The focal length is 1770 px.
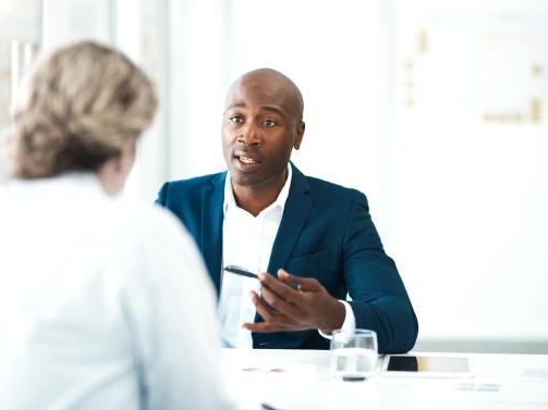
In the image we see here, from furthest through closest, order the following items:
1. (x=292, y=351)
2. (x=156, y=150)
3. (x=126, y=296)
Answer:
(x=156, y=150)
(x=292, y=351)
(x=126, y=296)

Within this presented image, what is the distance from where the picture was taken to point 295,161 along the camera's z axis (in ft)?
37.9

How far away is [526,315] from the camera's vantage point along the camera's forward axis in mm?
11719

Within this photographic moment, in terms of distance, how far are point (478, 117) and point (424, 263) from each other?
103 centimetres

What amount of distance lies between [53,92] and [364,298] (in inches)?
106

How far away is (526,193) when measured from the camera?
11683mm

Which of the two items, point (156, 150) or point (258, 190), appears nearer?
point (258, 190)

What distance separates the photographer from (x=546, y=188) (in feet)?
38.4

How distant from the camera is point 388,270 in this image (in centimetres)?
544

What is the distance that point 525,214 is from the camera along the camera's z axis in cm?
1170

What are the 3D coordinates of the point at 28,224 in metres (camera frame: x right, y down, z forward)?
(-0.37, 0.03, 2.64)

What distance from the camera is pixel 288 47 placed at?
11.5 m

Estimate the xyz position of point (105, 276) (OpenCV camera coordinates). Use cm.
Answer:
(-24, 10, 254)

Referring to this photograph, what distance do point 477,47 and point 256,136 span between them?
6.34 meters

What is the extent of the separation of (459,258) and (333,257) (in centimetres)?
638

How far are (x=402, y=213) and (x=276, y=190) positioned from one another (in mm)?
6122

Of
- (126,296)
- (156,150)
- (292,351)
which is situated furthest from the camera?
(156,150)

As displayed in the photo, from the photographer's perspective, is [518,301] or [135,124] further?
[518,301]

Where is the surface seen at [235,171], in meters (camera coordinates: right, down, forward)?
(-0.12, -0.11, 5.52)

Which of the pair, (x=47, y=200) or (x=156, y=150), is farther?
(x=156, y=150)

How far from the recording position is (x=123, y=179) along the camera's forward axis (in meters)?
2.90

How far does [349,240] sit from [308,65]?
6071 millimetres

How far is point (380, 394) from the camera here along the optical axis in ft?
12.9
